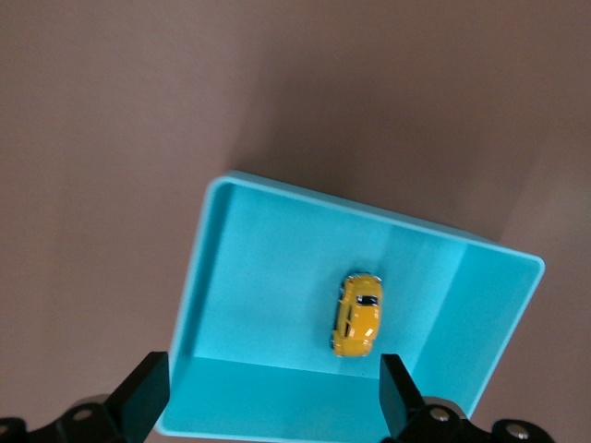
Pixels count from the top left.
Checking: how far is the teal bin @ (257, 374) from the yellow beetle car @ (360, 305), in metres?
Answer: Approx. 0.146 metres.
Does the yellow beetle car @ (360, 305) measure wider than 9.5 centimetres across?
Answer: No.
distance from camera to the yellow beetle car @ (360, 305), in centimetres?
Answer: Approx. 39.1 centimetres.
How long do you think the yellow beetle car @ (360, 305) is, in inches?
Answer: Approx. 3.8 inches.
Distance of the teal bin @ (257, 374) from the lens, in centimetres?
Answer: Approx. 41.5 centimetres.
